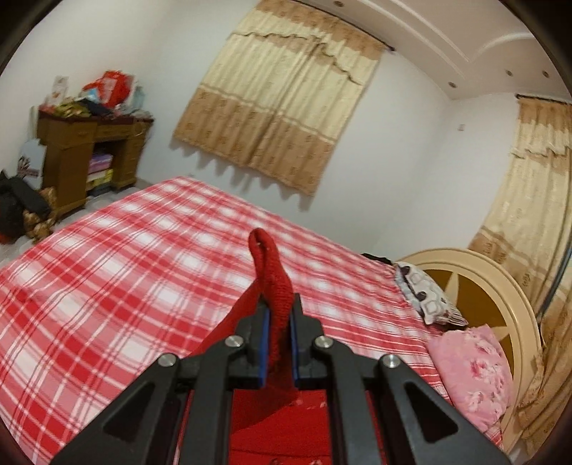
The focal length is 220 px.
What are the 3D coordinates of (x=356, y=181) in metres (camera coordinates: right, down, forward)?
(0.785, -0.639, 2.075)

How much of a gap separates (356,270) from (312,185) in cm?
111.8

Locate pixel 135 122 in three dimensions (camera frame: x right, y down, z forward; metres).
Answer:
(-1.322, -1.106, 1.449)

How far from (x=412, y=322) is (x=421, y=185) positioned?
5.499ft

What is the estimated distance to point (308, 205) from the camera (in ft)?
7.173

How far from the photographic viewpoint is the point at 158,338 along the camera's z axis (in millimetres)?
354

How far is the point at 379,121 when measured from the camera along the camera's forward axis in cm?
180.4

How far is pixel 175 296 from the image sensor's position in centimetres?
46.4

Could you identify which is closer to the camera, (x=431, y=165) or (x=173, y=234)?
(x=173, y=234)

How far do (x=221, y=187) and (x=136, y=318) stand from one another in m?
1.914

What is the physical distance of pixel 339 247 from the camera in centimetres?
144.3

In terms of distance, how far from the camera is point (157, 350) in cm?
33.1

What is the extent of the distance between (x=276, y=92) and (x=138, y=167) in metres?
1.655

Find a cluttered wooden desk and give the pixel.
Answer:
(86, 150)

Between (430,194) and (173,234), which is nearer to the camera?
(173,234)

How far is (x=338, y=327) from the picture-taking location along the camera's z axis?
0.658 metres

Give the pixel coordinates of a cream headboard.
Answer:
(483, 286)

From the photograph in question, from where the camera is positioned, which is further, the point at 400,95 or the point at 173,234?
the point at 400,95

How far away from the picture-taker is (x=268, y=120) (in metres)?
1.774
